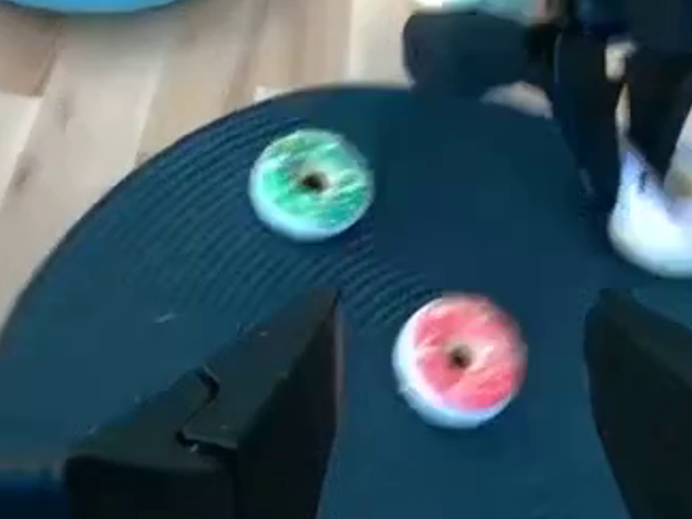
The side-to-side move that centers the gripper on the green-frosted donut @ <310, 171> is 56 mm left.
From where the picture was taken, the green-frosted donut @ <310, 171> is about 303 mm away.
